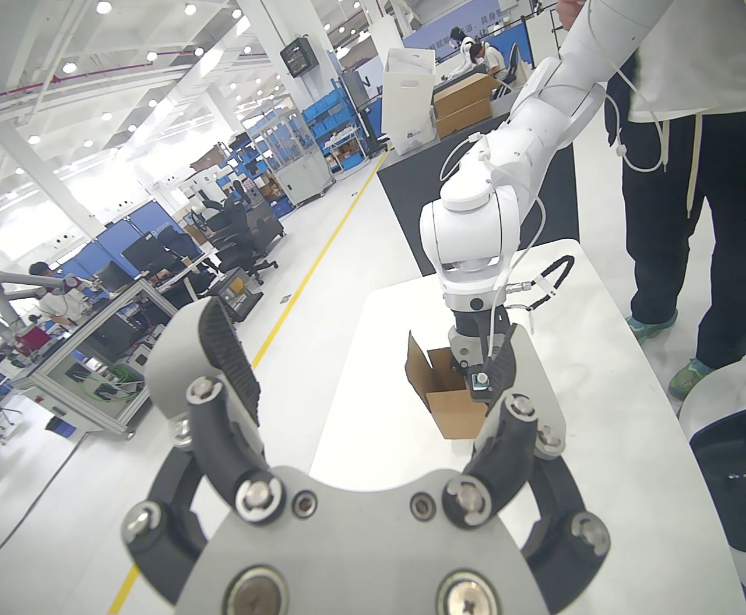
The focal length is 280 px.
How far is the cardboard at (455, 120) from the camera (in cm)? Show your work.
True size ≈ 21.2 cm
Endpoints: (436, 129), (491, 105)
Size in the image = √((491 - 436)² + (129 - 105)²) = 60 px
Distance = focal length × true size / size in the image = 280 × 21.2 / 60 = 98.9 cm
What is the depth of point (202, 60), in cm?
605.6
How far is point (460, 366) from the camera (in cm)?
39.7
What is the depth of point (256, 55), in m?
6.343
